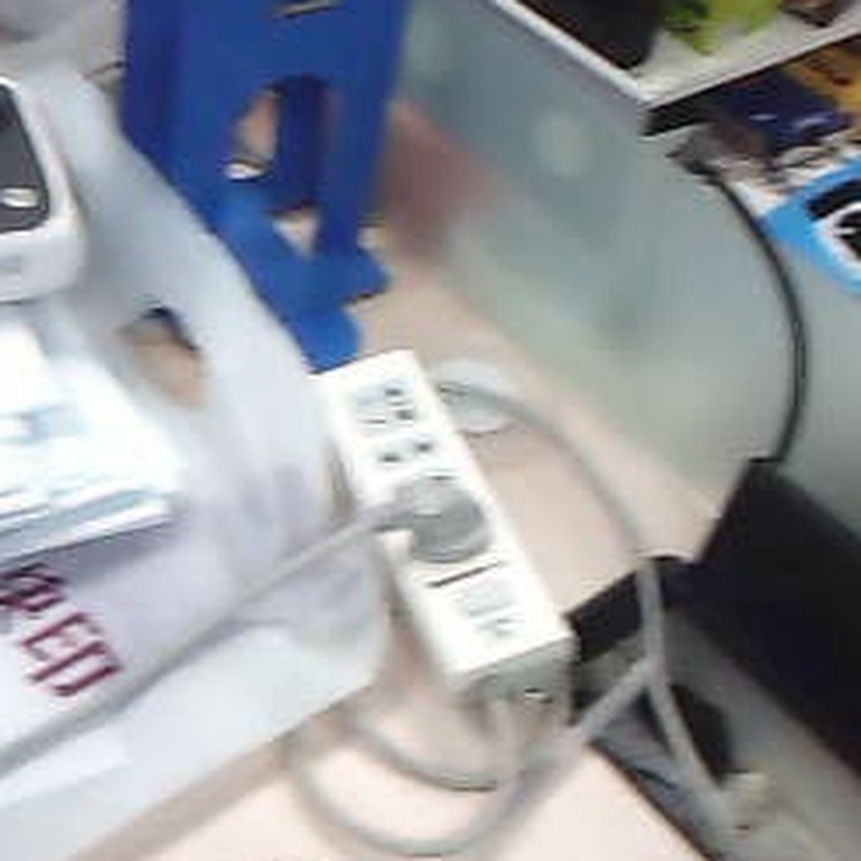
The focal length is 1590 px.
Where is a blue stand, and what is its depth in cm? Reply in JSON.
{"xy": [253, 1], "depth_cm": 75.3}
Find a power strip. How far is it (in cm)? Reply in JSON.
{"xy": [488, 621], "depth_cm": 69.6}
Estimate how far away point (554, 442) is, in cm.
84.1
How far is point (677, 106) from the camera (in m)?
0.994
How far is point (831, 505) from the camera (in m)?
0.748
